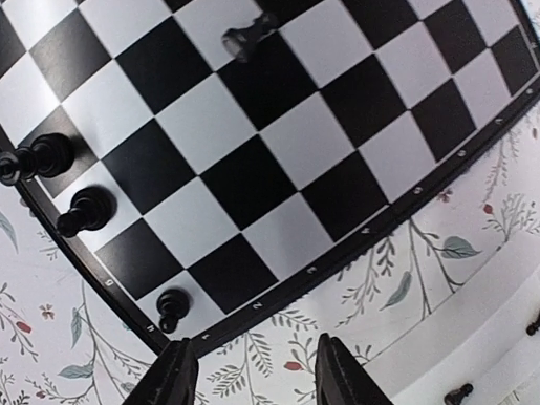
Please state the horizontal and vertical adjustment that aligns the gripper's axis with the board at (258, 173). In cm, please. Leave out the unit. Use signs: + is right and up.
[0.3, 2.1]
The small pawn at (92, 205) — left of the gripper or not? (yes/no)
Yes
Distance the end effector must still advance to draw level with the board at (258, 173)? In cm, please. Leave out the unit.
7.7
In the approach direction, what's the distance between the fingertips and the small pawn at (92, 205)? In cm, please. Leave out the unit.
6.1
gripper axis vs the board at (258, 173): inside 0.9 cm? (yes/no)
No
